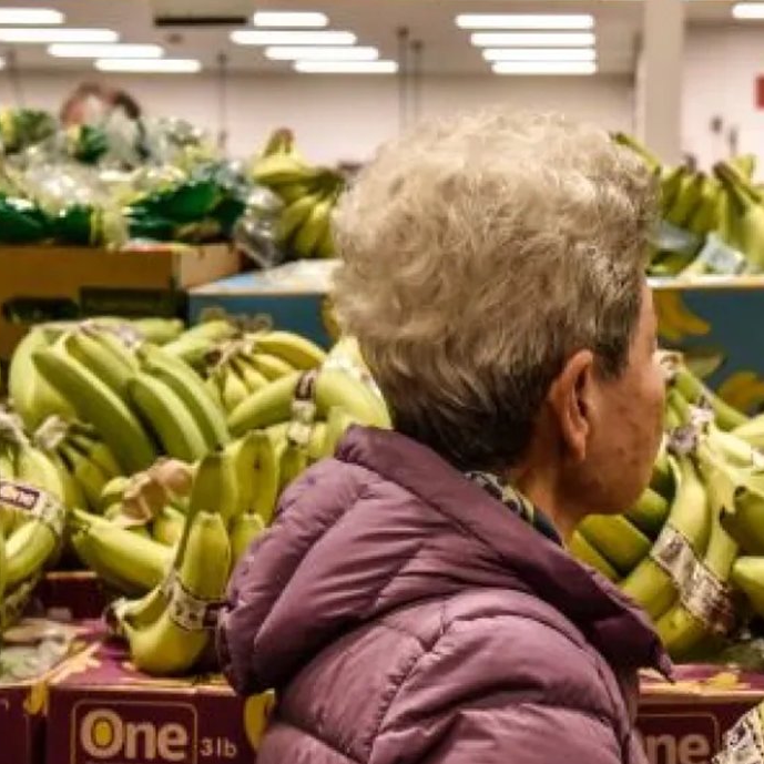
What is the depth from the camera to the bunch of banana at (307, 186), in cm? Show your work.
Opposite edges: (289, 129), (289, 259)
Actual size parallel to the image plane ≈ 33.0 cm
Apparent size = 259 - 129 = 130 px
Focal length ≈ 1930 px
Distance = focal length * actual size / apparent size = 1930 * 33.0 / 130 = 489.9 cm
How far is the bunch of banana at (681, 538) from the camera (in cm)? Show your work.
Opposite edges: (737, 441), (609, 578)
Actual size parallel to the image plane ≈ 20.6 cm
Apparent size = sqrt((737 - 609)^2 + (578 - 441)^2) = 187 px
Distance = focal length * actual size / apparent size = 1930 * 20.6 / 187 = 212.6 cm
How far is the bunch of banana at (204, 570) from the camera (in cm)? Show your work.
Opposite edges: (272, 441), (138, 671)
Actual size parallel to the image plane ≈ 28.3 cm
Apparent size = sqrt((272 - 138)^2 + (671 - 441)^2) = 266 px
Distance = focal length * actual size / apparent size = 1930 * 28.3 / 266 = 205.3 cm
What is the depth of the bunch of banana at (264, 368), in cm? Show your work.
Opposite edges: (219, 400), (320, 347)
Actual size parallel to the image plane ≈ 17.3 cm
Apparent size = sqrt((320 - 219)^2 + (400 - 347)^2) = 114 px
Distance = focal length * actual size / apparent size = 1930 * 17.3 / 114 = 292.9 cm
